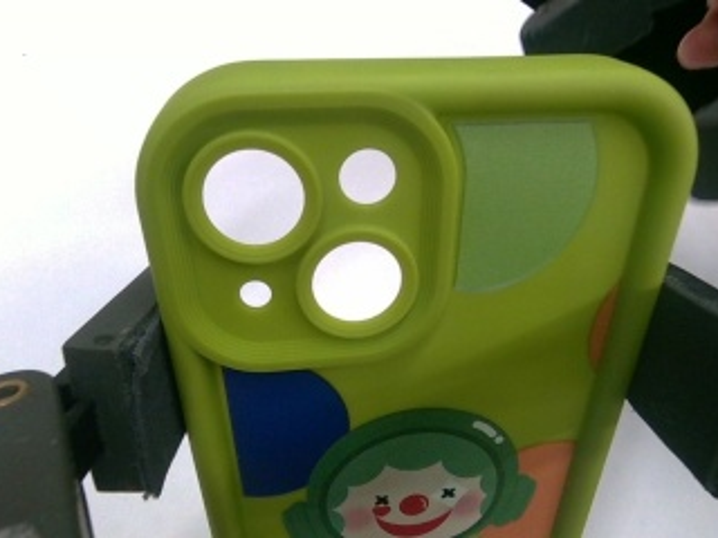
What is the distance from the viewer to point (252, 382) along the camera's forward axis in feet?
0.240

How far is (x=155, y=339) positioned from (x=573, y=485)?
0.078 m

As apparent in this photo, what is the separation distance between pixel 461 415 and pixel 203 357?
0.137ft

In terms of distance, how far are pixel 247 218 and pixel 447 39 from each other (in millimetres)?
239

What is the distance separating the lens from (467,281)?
69 mm

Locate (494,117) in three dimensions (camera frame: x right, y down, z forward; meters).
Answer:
(0.018, -0.020, 0.063)

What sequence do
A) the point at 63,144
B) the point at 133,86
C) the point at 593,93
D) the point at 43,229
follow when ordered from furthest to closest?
1. the point at 133,86
2. the point at 63,144
3. the point at 43,229
4. the point at 593,93

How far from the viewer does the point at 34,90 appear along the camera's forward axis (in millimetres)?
255

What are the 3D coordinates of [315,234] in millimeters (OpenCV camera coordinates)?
(-6, -5, 64)

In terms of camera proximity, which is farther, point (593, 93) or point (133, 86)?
point (133, 86)

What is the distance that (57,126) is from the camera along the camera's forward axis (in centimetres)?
24.8

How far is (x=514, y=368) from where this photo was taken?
0.076 metres

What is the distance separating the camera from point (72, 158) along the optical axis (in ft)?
0.793

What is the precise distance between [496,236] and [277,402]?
4.1 cm

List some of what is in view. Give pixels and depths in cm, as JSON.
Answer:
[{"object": "lime-green phone case", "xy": [418, 335], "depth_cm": 7.0}]

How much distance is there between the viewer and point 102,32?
288 mm

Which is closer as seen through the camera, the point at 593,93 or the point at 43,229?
the point at 593,93

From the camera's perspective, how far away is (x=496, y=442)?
83 millimetres
